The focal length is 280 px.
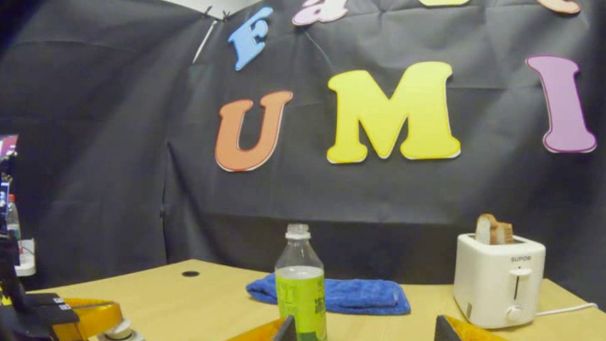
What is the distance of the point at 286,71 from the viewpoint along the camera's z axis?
0.96 metres

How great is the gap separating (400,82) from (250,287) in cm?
69.6

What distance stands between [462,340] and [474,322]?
34.9cm

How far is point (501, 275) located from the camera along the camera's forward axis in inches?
11.34

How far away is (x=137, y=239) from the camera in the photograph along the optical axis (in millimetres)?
981

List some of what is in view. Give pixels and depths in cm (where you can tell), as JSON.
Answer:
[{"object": "small white teapot", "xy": [125, 339]}, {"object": "green label", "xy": [300, 290], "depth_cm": 28.0}]

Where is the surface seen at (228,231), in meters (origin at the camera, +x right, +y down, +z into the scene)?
(-0.262, 0.226, 0.894)

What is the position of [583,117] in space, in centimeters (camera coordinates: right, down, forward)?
(60.8, -17.1, 35.7)

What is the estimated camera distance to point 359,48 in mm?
815

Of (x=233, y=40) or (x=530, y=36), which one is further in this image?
(x=233, y=40)

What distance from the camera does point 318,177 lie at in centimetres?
75.0

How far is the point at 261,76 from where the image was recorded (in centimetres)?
102.3

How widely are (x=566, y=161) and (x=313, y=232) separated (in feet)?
2.20

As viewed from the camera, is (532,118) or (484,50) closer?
(532,118)

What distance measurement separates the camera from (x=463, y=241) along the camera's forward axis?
1.413 ft

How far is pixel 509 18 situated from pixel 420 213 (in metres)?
0.78

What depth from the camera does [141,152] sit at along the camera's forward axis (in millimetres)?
1087

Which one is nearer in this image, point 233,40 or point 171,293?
point 171,293
